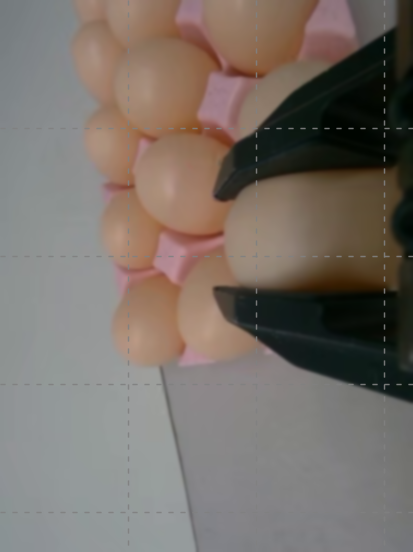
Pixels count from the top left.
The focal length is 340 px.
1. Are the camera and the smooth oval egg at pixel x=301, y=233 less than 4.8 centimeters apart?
No.
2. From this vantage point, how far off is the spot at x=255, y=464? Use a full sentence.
The spot at x=255, y=464 appears at a camera distance of 15.4 centimeters.
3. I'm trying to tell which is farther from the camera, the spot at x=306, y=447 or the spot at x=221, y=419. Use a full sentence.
Between the spot at x=306, y=447 and the spot at x=221, y=419, the greater distance from the camera belongs to the spot at x=221, y=419.
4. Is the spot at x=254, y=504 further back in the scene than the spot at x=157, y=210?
Yes.
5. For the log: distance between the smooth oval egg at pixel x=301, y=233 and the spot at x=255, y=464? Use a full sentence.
distance from the smooth oval egg at pixel x=301, y=233 to the spot at x=255, y=464 is roughly 12.6 centimeters
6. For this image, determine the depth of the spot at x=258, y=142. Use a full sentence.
In camera coordinates, the spot at x=258, y=142 has a depth of 7.5 centimeters.
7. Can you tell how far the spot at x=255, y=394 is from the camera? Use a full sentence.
In camera coordinates, the spot at x=255, y=394 has a depth of 15.4 centimeters.
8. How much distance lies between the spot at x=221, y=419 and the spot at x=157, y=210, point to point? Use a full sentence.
Going straight from the spot at x=221, y=419 to the spot at x=157, y=210 covers 10.8 centimeters.
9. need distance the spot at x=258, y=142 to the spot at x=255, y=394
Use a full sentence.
distance from the spot at x=258, y=142 to the spot at x=255, y=394 is roughly 11.5 centimeters
